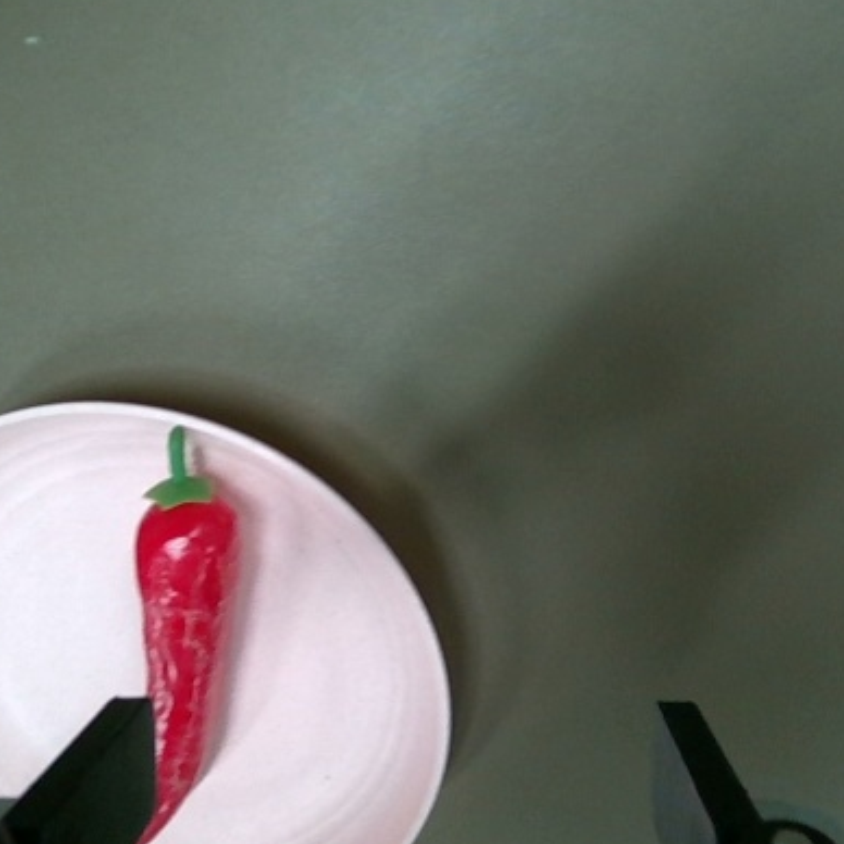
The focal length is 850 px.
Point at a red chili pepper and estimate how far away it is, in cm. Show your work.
Position in the image: (185, 540)
Endpoints: (144, 638), (227, 638)
Size in pixels = 227 - 144 = 83 px
Physical size ≈ 2.4 cm
Distance from the camera = focal length * physical size / size in pixels = 850 * 2.4 / 83 = 24.6 cm
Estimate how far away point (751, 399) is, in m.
0.252
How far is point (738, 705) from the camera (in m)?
0.278
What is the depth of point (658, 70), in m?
0.230
